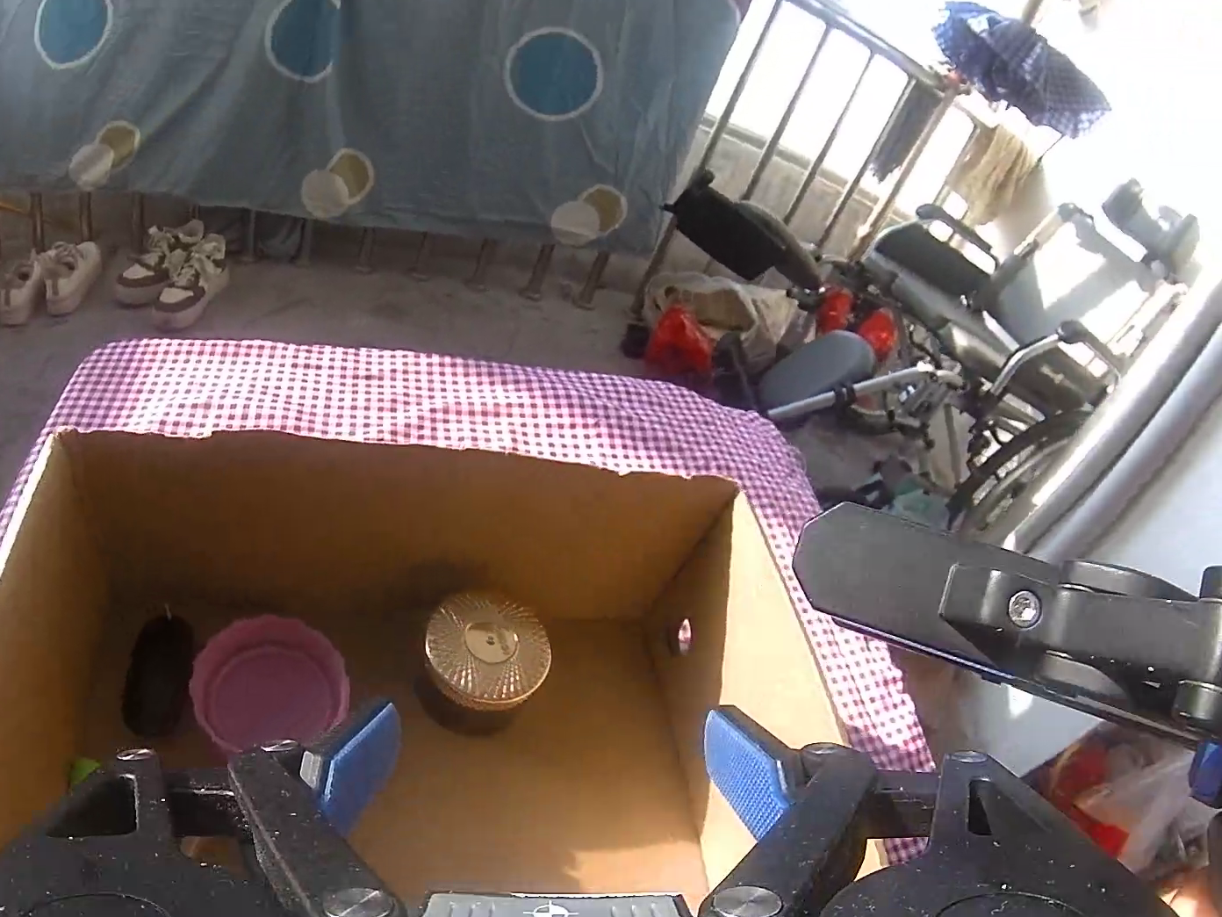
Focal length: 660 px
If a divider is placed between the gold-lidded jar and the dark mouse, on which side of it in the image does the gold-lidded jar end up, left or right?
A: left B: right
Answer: B
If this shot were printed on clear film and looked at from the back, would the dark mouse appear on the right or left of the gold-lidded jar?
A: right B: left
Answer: A
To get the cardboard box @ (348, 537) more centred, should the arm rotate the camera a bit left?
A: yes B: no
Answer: A
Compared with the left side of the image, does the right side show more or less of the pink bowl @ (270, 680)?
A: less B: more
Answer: A
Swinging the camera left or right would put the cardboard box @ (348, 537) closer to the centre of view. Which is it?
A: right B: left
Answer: B
